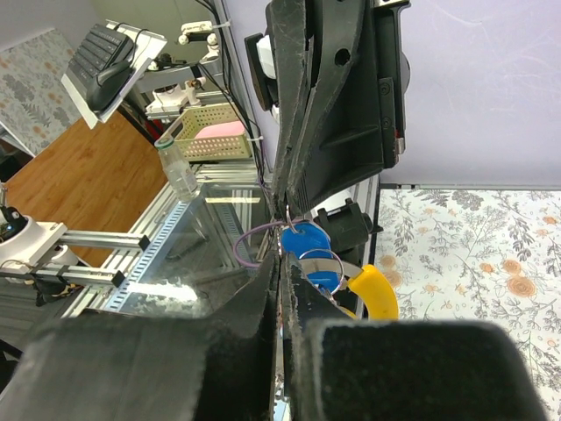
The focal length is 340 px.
### Hey, which is nearer the camera, the spot at pixel <78, 222> or the spot at pixel <257, 193>?
The closer one is the spot at pixel <257, 193>.

### Which object has the greater depth, the spot at pixel <15, 116> or the spot at pixel <63, 29>?
The spot at pixel <63, 29> lies farther out.

### Which is more close to camera, the spot at pixel <53, 147> or the spot at pixel <321, 214>?
It's the spot at pixel <321, 214>.

### Depth reading at the spot at pixel <132, 187>? Use m.
Estimated at 2.24 m.

### Give the 3D distance separating the spot at pixel <78, 222> and the spot at pixel <132, 187>. Use m.
I get 0.47 m.

### Please compute the straight-line distance between the spot at pixel <15, 116> and the spot at pixel <321, 214>. Use m.
About 1.95 m apart.

